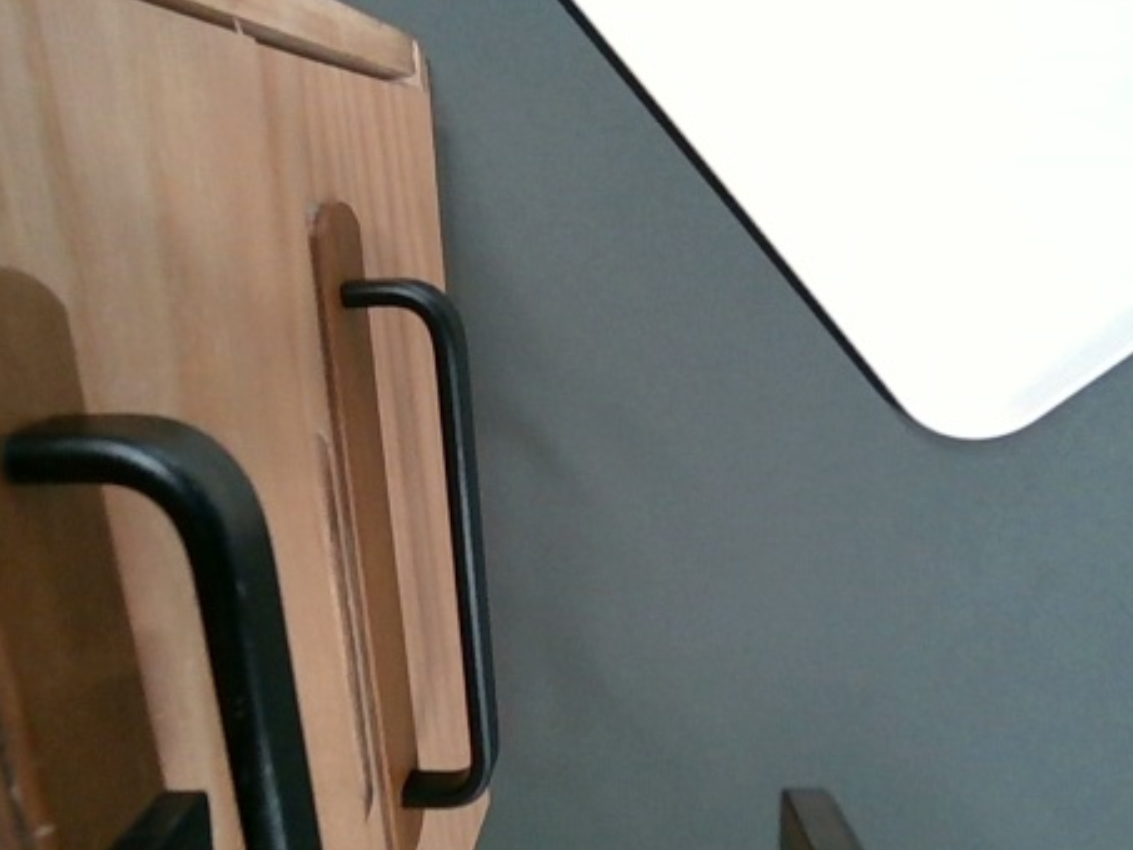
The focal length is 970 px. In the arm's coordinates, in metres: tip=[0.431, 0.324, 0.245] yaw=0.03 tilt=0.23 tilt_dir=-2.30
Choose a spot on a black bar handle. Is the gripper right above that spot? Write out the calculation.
Black bar handle: pixel (431, 788)
Going straight down, the gripper lands at: (624, 421)
Error right in the picture ≈ -0.052 m
Error up in the picture ≈ -0.093 m
Picture right, in the arm's axes = (cos(yaw), sin(yaw)) = (cos(0.03), sin(0.03)) = (1.000, 0.030)
Picture up, in the arm's axes = (-sin(yaw), cos(yaw)) = (-0.030, 1.000)
Move = error right × picture right + error up × picture up = -0.052 × (1.000, 0.030) + (-0.093) × (-0.030, 1.000) = (-0.049, -0.095) m
Goal = tip + move = (0.431, 0.324) + (-0.049, -0.095) = (0.382, 0.229) m
Length of the move = √((-0.049)² + (-0.095)²) = 0.107 m
Lined up (within 0.02 m)? 0.107 ≥ 0.02, so no
